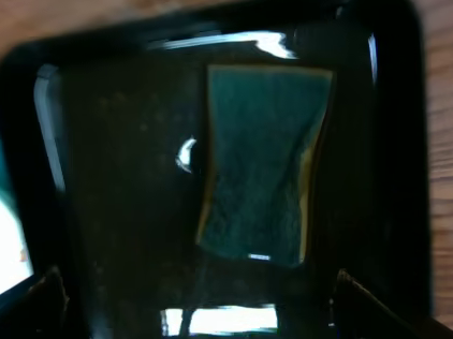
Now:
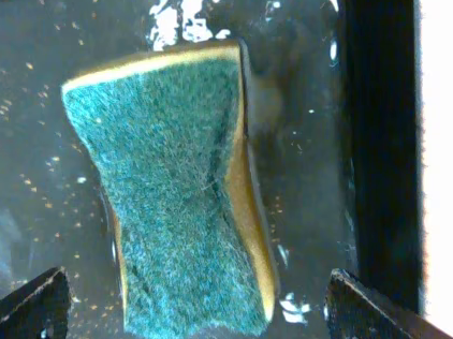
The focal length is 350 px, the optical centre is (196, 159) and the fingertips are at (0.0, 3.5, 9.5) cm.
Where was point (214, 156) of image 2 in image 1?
[298, 138]
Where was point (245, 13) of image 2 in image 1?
[327, 57]
